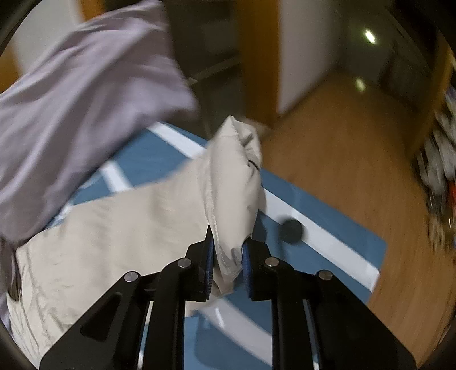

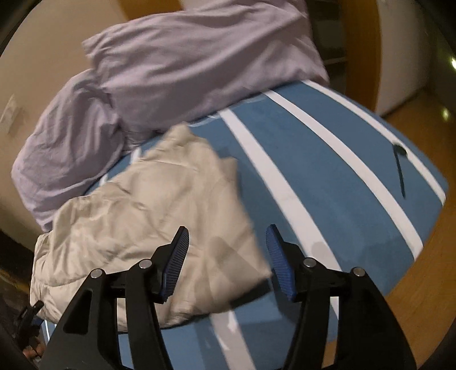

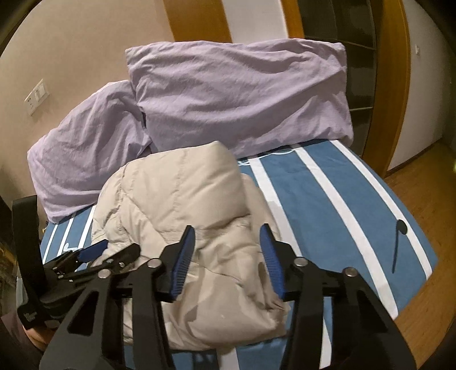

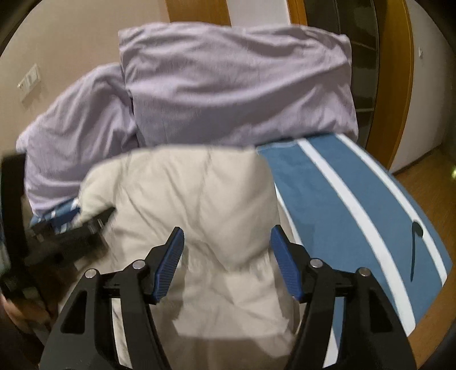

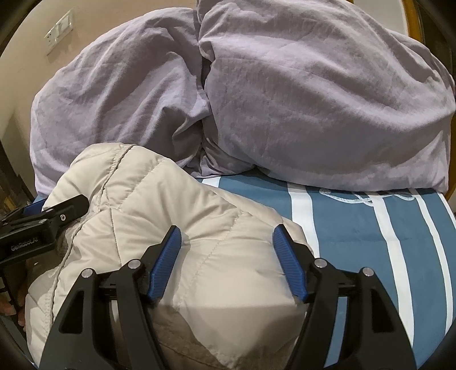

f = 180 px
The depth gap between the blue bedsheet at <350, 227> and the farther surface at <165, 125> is 5 centimetres.
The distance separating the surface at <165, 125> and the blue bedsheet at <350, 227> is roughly 28 centimetres.
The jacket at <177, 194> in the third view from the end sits 17 centimetres from the camera.
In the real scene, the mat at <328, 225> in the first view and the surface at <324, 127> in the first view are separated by 166 centimetres, point to point.
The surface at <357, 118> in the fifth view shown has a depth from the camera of 15 centimetres.
